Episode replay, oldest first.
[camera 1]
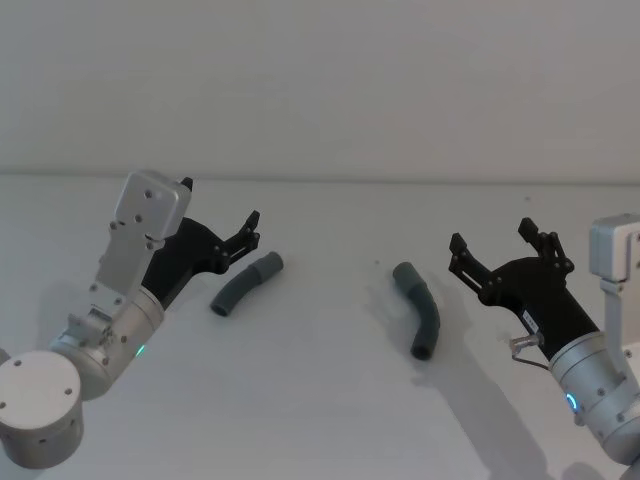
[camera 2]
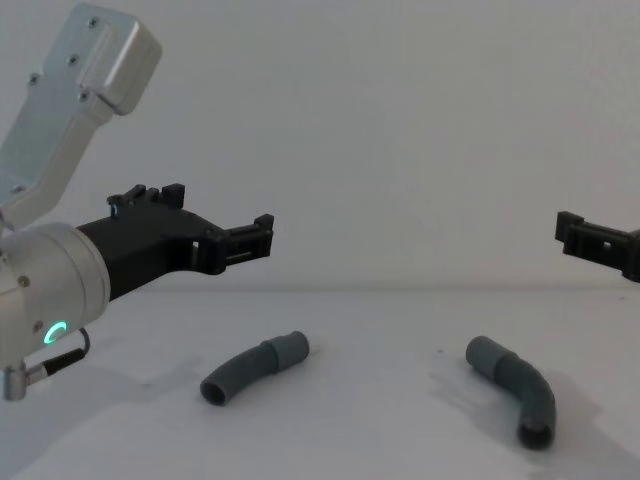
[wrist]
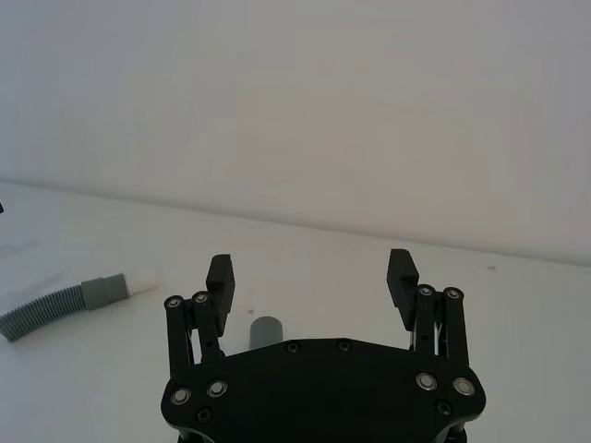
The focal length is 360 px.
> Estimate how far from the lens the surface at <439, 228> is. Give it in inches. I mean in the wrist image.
About 20.1 inches.
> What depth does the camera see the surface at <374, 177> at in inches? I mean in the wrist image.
19.4 inches, roughly.
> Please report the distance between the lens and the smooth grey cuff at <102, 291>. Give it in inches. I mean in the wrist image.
I'd say 14.9 inches.
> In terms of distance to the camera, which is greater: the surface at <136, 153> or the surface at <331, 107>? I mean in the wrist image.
Looks like the surface at <136, 153>.
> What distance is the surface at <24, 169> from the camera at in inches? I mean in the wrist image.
Somewhere near 24.5 inches.
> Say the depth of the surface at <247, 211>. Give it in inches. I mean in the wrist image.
22.2 inches from the camera.
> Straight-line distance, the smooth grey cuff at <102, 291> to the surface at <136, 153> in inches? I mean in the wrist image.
Best guess: 10.1 inches.
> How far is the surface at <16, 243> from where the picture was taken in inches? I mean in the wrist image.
Looks like 18.6 inches.
